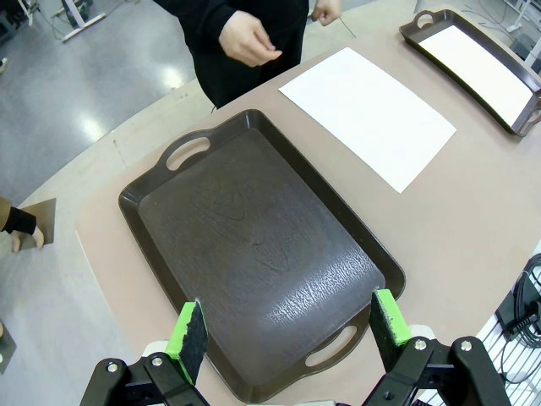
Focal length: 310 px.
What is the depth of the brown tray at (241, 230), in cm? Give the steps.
True size ≈ 25.8 cm
Edges: (198, 298), (332, 190)
Apparent size = sqrt((332 - 198)^2 + (298 - 190)^2) = 172 px
Distance from the camera = focal length * true size / apparent size = 310 * 25.8 / 172 = 46.5 cm
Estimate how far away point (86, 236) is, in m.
0.479
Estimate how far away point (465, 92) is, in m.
0.556
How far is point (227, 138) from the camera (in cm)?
52.1
